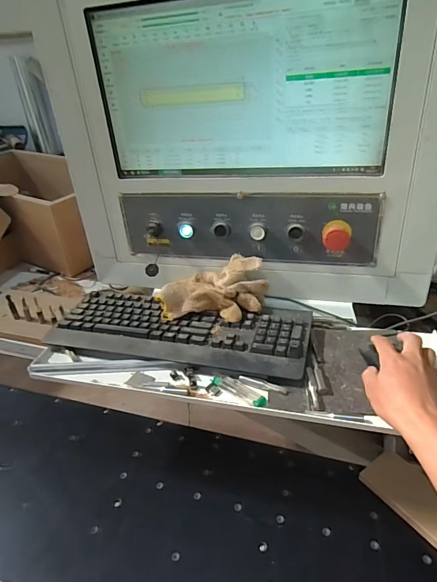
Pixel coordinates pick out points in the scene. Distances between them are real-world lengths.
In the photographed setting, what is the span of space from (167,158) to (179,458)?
0.544 meters

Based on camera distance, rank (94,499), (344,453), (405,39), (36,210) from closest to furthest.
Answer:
(405,39)
(94,499)
(36,210)
(344,453)

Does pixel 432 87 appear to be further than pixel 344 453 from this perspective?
No

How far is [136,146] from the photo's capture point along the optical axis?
651 millimetres

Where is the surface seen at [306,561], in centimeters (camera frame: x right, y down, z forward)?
(12.9, 39.7, 56.9)

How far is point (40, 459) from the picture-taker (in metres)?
0.757

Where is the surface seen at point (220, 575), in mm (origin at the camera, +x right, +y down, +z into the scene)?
(2, 414, 562)

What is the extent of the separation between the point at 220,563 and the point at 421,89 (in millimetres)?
722

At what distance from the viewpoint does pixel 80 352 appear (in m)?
0.665

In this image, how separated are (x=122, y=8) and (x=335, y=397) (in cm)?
62.7

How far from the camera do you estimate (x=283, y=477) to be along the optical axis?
68.0 cm

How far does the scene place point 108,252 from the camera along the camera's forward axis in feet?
2.533

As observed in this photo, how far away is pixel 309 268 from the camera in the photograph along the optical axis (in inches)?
26.67

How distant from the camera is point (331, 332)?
658 mm

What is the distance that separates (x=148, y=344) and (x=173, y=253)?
190mm

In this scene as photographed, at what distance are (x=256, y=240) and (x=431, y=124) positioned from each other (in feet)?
0.988

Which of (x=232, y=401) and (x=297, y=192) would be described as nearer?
(x=232, y=401)

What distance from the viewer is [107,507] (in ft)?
2.152

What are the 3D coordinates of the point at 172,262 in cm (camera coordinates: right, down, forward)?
(-8.6, -5.5, 73.3)

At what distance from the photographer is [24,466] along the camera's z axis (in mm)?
745

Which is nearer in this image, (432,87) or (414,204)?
(432,87)

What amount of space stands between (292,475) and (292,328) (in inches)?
10.59

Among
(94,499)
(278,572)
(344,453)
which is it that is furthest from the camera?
(344,453)
